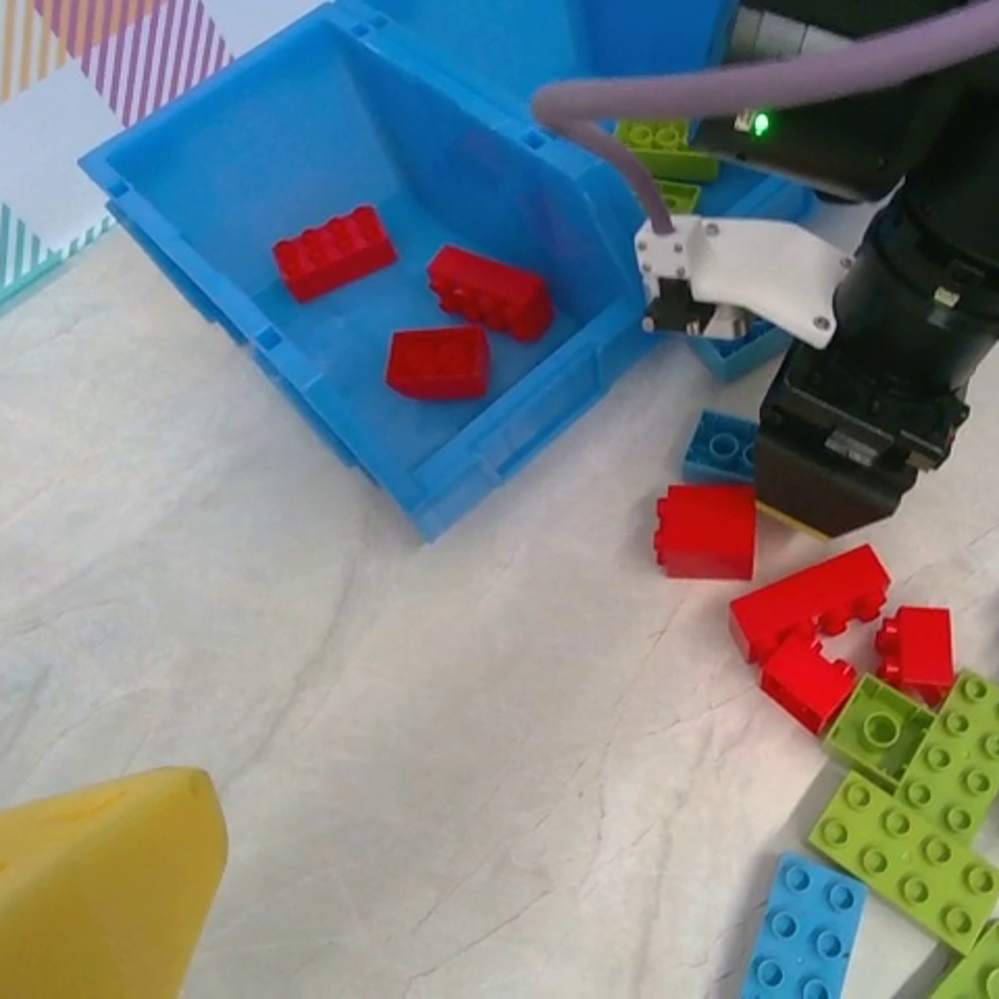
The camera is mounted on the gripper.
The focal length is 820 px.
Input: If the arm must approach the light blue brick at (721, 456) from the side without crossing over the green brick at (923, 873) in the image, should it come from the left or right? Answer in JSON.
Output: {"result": "left"}
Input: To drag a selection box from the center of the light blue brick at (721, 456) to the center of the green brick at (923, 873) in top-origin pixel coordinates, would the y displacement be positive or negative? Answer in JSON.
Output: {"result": "positive"}
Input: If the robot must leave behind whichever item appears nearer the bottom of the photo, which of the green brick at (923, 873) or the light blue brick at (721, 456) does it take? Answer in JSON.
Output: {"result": "the light blue brick"}
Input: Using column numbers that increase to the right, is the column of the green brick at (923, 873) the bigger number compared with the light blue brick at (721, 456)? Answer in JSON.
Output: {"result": "yes"}
